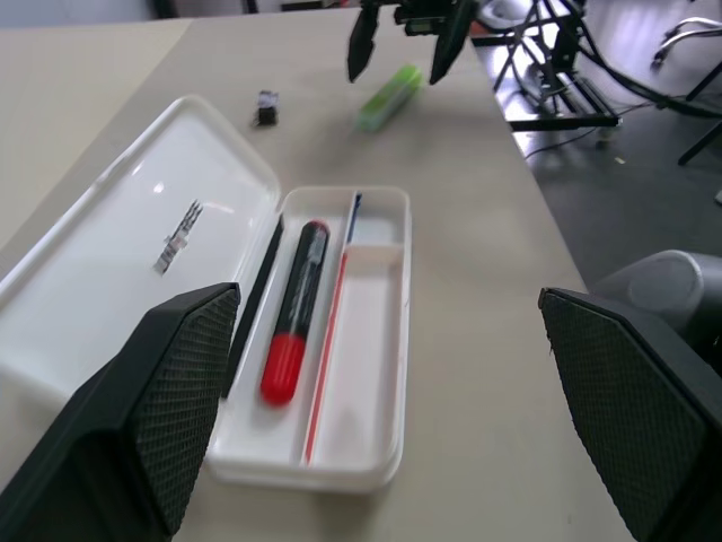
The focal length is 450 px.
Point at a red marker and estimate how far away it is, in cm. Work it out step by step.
Position in the image: (291, 329)
Opposite edges: (280, 310), (311, 317)
Size in the image = √((311 - 280)² + (317 - 310)²) = 32 px
Actual size ≈ 1.7 cm
Depth = focal length × actual size / size in the image = 450 × 1.7 / 32 = 23.9 cm
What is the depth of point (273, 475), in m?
0.184
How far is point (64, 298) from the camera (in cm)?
17.0
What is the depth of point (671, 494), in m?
0.061
